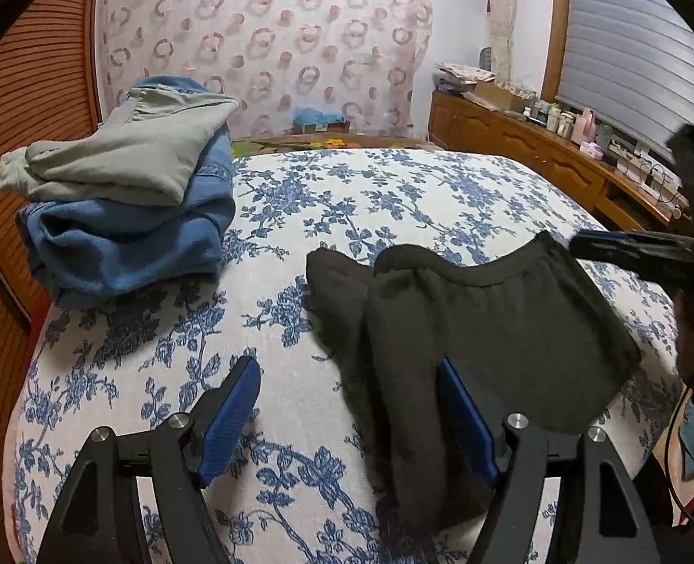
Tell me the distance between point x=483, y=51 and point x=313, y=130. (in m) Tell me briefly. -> Around 1.49 m.
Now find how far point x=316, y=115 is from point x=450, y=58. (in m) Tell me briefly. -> I'd say 1.13 m.
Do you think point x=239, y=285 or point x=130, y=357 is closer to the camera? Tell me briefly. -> Should be point x=130, y=357.
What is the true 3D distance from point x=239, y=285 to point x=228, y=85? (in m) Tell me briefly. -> I get 1.89 m.
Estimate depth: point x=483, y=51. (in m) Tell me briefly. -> Estimated at 1.58 m.
